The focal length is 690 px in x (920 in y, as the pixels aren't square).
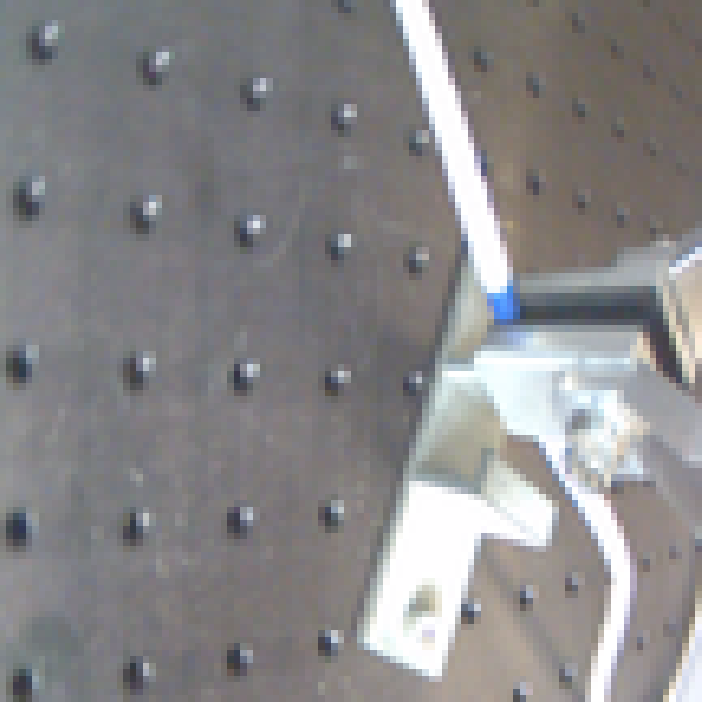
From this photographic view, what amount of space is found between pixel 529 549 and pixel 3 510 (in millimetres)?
160

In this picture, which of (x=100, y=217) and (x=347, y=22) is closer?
(x=100, y=217)

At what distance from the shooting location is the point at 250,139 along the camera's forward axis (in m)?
0.163

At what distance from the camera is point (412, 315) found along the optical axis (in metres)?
0.191

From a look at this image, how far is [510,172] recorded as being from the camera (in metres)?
0.215

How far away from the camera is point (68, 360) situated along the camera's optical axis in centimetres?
13.8

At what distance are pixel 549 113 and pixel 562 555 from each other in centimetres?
11.5

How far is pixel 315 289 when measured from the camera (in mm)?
173

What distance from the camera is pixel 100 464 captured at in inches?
5.57

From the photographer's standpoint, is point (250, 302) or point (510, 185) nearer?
point (250, 302)

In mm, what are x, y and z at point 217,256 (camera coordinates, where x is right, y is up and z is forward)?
(-31, 16, 158)

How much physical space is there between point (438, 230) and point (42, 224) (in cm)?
10.9

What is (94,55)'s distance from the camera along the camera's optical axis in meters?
0.141

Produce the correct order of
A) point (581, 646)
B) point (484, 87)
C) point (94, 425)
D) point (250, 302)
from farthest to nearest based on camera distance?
point (581, 646)
point (484, 87)
point (250, 302)
point (94, 425)

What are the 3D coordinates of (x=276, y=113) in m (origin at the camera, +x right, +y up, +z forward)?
(-0.019, 0.044, 0.167)

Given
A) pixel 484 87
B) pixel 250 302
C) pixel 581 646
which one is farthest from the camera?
pixel 581 646

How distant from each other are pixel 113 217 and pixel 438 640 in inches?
4.81

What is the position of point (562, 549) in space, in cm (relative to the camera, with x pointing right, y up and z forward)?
(7.3, -5.2, 22.8)

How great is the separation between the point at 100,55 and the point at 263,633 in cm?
10.8

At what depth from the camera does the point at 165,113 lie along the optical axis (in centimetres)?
15.0

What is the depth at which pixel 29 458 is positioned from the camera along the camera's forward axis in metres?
0.133

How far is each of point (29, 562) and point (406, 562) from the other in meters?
0.098

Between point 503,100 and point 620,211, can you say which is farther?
point 620,211
